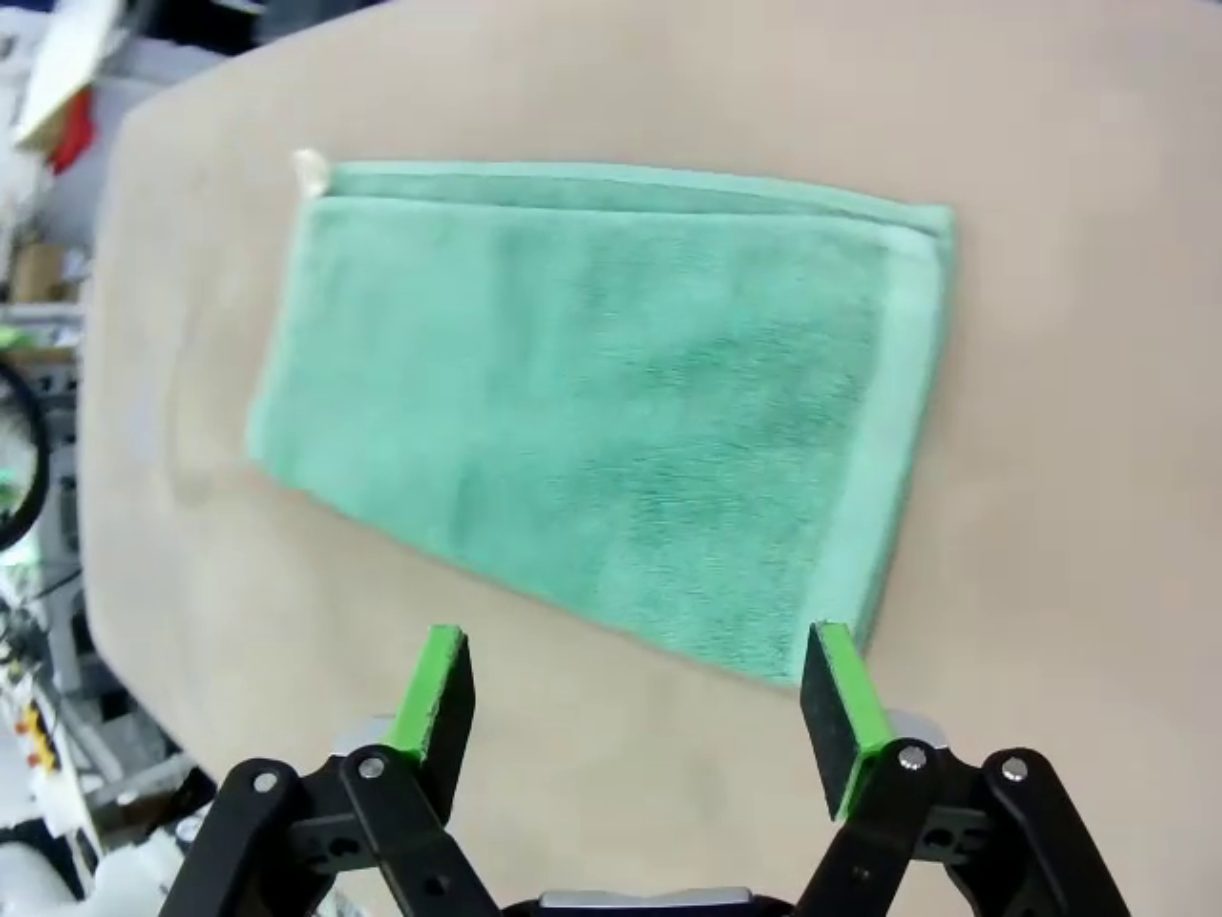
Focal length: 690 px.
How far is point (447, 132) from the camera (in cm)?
30.9
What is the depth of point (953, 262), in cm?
20.9
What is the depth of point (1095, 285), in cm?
18.6
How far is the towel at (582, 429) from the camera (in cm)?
29.2
